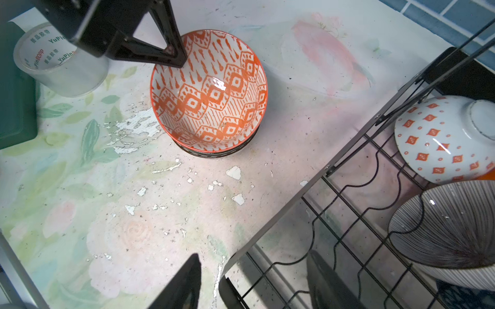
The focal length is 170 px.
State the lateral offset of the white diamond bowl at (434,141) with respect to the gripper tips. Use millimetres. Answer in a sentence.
In the left-right direction, the white diamond bowl at (434,141) is displaced from the claw by 218 millimetres right.
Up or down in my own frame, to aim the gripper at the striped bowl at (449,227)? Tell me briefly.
Move down.
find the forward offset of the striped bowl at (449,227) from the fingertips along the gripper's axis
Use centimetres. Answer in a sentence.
In the pointing direction, the distance still to close between the jaws and the striped bowl at (449,227) is 8.2 centimetres.
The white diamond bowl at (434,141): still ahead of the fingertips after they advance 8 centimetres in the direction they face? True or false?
True
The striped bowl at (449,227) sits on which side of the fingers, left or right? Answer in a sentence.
Relative to my fingers, the striped bowl at (449,227) is on my right.
